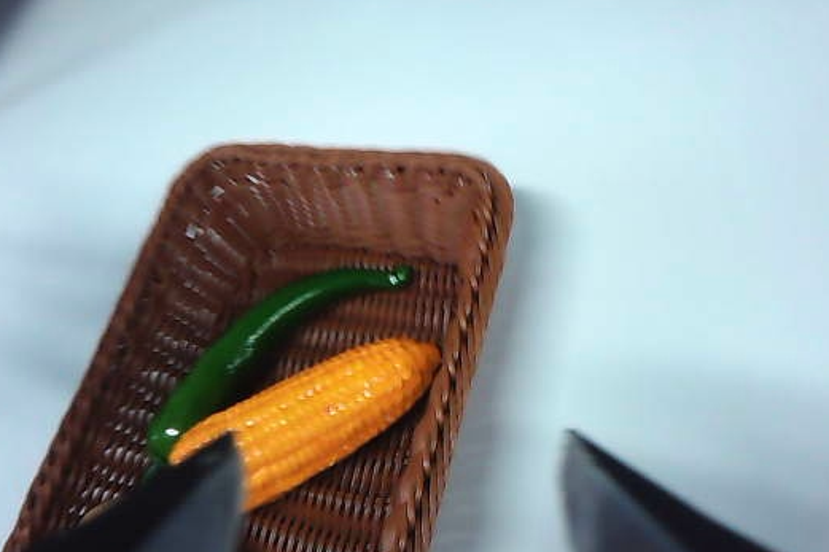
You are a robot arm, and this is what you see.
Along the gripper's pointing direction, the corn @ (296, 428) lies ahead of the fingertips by 0.179 m.
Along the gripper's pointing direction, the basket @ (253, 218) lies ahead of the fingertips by 0.311 m.
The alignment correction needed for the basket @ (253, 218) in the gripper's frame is 0.088 m to the left and 0.030 m down.
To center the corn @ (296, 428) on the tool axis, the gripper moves 0.049 m to the left and 0.095 m down.
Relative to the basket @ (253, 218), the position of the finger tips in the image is lower.
